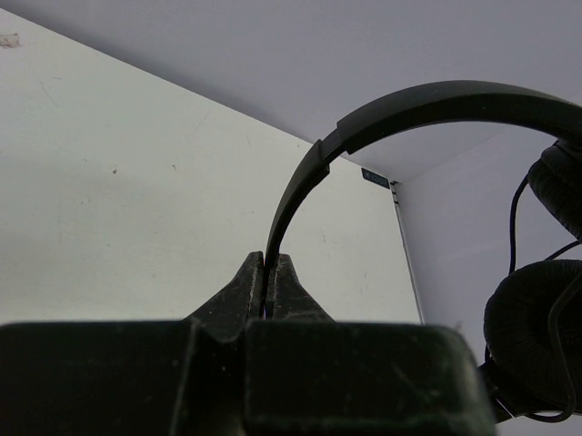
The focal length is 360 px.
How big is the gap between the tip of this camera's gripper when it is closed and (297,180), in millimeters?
47

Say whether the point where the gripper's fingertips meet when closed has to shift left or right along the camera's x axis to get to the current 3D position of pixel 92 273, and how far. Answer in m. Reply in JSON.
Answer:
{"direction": "left", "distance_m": 0.230}

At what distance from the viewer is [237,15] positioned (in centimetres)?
53.3

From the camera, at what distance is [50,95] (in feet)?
1.59

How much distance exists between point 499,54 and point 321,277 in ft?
1.67

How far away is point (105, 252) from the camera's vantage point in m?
0.45

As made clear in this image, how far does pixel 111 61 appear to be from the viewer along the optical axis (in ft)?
1.85

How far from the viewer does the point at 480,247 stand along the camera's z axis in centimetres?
80.6

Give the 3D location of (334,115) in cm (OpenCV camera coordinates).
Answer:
(10.4, -22.1, 74.4)

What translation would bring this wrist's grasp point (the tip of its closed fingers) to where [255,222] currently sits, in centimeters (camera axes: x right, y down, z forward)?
(-4.4, -1.6, 47.5)

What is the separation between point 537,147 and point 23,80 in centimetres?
93.5

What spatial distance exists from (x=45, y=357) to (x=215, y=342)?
0.056 feet

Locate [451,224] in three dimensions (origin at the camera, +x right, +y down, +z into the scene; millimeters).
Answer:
(410, 8, 872)

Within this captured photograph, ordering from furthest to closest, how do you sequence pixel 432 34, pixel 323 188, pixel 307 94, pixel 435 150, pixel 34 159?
1. pixel 435 150
2. pixel 323 188
3. pixel 307 94
4. pixel 432 34
5. pixel 34 159

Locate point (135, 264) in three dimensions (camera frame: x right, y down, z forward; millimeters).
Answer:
(-196, 57, 471)

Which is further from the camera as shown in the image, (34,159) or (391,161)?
(391,161)

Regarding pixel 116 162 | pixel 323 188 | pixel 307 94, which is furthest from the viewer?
pixel 323 188

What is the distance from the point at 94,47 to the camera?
561 mm

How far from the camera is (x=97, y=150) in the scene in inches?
19.56

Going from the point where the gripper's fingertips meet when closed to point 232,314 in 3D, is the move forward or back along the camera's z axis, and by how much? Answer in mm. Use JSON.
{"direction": "back", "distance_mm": 65}

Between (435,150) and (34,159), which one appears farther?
(435,150)

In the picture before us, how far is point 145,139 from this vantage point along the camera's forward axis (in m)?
0.55

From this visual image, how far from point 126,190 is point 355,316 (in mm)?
458

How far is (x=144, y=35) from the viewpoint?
0.55m

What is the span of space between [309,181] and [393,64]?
0.61 meters

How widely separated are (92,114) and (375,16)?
1.476ft

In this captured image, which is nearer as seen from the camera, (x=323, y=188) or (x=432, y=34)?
(x=432, y=34)
